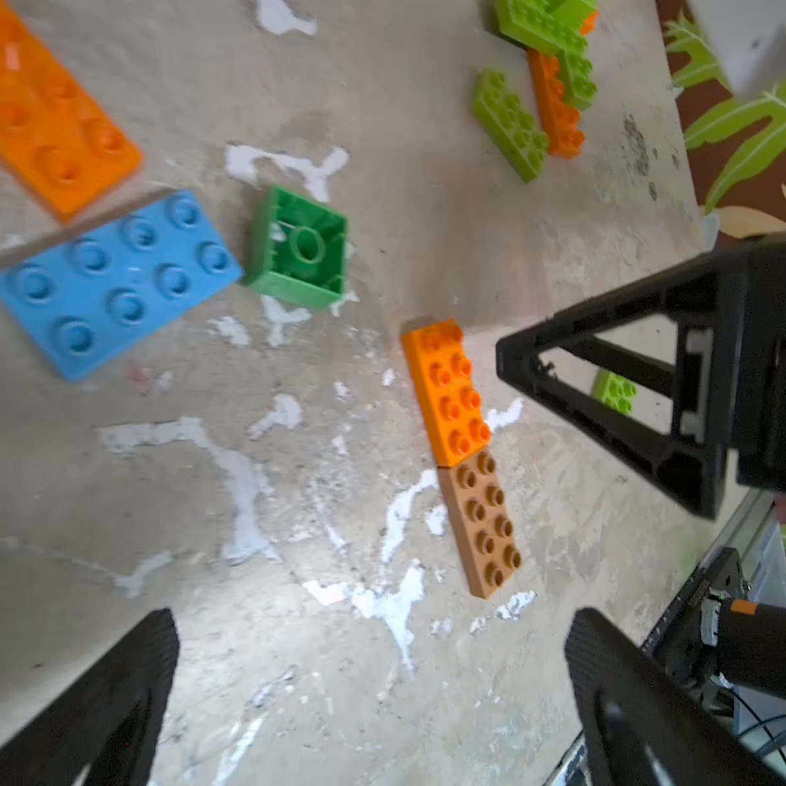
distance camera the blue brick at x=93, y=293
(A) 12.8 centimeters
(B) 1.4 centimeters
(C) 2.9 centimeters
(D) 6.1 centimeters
A
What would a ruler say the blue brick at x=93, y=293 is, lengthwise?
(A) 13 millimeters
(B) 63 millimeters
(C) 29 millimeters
B
